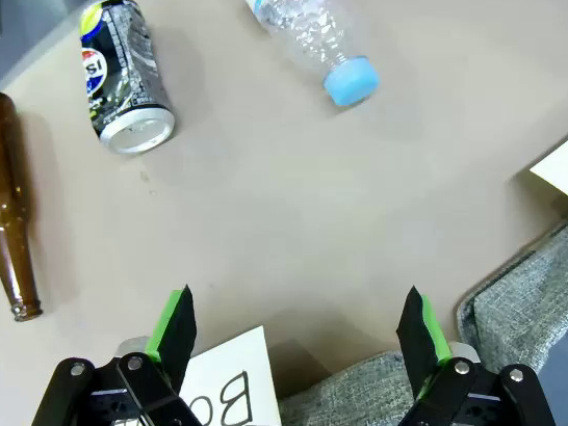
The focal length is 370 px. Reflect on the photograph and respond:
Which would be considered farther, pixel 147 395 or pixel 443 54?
pixel 443 54

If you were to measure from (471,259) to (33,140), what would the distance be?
36.3 centimetres

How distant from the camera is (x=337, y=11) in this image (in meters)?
0.241

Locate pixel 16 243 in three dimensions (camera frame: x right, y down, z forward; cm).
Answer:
(-20.5, 2.2, 23.6)

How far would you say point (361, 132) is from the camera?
248mm

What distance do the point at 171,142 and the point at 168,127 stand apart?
0.59 inches

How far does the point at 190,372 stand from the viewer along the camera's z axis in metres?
0.224

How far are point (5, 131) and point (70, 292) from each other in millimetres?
152

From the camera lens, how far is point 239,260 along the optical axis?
0.246 metres

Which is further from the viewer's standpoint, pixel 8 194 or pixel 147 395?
pixel 8 194

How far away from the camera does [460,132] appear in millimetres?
240

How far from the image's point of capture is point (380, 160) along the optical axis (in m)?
0.244

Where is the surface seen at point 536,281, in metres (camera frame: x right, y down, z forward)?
(0.145, 0.038, 0.180)

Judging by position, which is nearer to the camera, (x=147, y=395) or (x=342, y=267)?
(x=147, y=395)

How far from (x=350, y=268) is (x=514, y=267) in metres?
0.116

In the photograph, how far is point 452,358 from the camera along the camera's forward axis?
99 millimetres

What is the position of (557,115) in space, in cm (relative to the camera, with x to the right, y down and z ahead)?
(21.3, -7.7, 23.3)

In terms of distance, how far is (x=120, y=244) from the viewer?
0.257m

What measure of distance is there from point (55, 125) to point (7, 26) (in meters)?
1.563

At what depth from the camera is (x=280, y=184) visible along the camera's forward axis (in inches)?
9.82

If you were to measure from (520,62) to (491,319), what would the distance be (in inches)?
7.90
